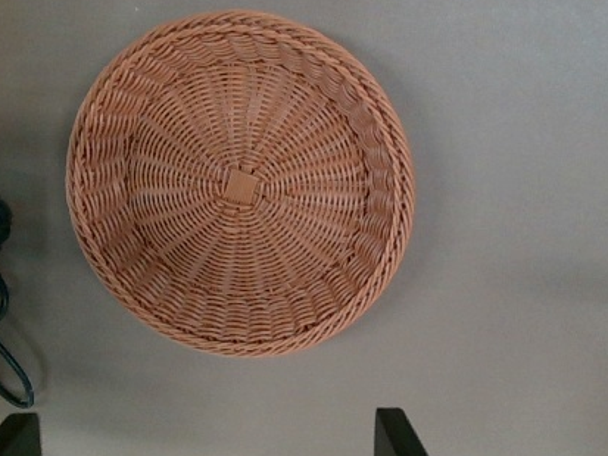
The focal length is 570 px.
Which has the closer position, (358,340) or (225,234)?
(225,234)

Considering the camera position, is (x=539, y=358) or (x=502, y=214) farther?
(x=539, y=358)

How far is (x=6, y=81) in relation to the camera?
515 millimetres

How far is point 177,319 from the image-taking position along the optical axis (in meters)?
0.523

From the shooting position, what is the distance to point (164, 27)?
1.440 ft

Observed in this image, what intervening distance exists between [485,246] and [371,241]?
11.1 centimetres

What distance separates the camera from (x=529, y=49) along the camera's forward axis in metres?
0.473

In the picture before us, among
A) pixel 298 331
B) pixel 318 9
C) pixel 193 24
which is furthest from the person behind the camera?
pixel 298 331

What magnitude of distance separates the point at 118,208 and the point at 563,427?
47.9 cm

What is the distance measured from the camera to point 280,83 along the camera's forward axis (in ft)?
1.579

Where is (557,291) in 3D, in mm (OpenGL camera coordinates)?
(233, -59, -530)

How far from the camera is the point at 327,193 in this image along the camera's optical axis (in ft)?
1.655

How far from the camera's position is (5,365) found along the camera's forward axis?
1.969 feet

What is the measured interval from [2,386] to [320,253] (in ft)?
1.243

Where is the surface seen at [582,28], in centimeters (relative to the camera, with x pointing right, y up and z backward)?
(22.7, 16.3, -46.6)

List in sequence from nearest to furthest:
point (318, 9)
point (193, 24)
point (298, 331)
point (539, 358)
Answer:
1. point (193, 24)
2. point (318, 9)
3. point (298, 331)
4. point (539, 358)

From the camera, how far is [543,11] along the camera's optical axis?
1.522 feet

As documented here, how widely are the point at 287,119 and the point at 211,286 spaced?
0.174m

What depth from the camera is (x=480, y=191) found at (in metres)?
0.509

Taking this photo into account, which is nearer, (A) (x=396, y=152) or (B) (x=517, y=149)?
(A) (x=396, y=152)

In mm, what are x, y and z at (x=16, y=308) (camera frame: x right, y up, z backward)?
(-296, -83, -581)

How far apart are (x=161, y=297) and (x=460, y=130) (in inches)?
12.12

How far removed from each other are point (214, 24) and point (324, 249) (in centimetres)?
21.4
